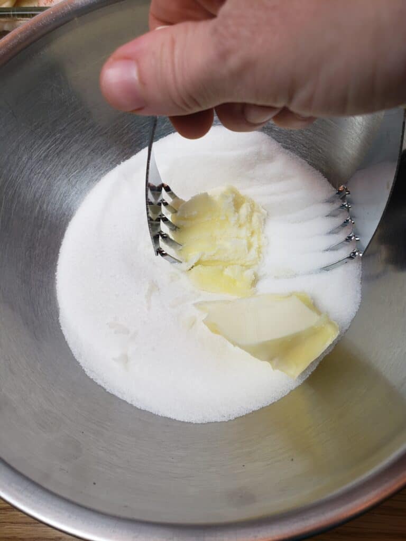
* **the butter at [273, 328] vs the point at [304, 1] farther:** the butter at [273, 328]
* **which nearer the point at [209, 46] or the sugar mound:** the point at [209, 46]
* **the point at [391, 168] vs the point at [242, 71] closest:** the point at [242, 71]
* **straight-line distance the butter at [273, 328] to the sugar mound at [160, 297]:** 5.8 centimeters
